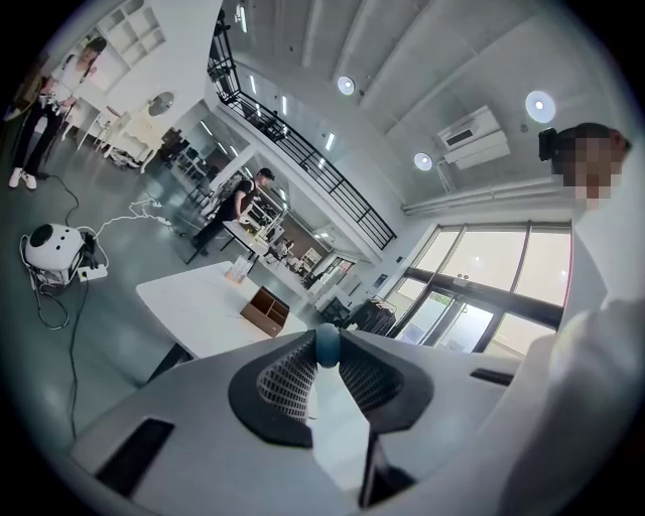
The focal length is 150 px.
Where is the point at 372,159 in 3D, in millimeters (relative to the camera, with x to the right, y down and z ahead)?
(1651, -3378, 4670)

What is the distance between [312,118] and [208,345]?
25.052 ft

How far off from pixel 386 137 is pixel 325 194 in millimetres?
3096

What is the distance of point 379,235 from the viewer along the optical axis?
4906mm

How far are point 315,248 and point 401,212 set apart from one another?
367.7 centimetres

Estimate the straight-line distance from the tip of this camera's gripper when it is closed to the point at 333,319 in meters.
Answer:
4.260

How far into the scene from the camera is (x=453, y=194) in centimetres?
326.1

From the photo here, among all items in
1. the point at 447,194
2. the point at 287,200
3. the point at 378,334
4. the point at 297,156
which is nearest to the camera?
the point at 378,334

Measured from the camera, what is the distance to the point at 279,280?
4.516m

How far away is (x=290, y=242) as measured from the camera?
6.032 m

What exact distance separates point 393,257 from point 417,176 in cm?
301.2

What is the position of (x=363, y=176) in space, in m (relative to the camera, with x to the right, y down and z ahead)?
(1.278, -2.661, 4.669)

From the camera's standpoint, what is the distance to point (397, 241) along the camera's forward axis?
4704mm

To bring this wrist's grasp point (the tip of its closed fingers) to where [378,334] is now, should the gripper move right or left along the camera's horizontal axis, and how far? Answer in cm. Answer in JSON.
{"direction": "right", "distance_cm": 108.3}

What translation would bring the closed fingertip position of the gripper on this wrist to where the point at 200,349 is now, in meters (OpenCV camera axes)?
(-0.351, 0.202, 0.201)

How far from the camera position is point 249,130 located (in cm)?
351.2

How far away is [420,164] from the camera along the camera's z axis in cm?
331.3

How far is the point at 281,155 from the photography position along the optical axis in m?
3.807

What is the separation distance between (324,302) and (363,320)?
5.535 ft

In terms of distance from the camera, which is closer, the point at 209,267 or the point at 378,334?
the point at 209,267

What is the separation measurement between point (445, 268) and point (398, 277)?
1220mm

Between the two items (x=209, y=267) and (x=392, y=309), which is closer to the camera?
(x=209, y=267)

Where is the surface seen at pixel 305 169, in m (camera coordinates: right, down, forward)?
(-0.598, -2.732, 4.400)

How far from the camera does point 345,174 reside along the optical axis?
14.961 ft

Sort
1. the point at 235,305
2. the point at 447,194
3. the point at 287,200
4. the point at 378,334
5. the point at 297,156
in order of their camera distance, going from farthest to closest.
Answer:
1. the point at 287,200
2. the point at 297,156
3. the point at 447,194
4. the point at 378,334
5. the point at 235,305

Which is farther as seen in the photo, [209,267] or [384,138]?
[384,138]

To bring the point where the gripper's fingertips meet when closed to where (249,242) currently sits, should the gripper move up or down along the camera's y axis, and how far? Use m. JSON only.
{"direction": "up", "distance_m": 0.241}
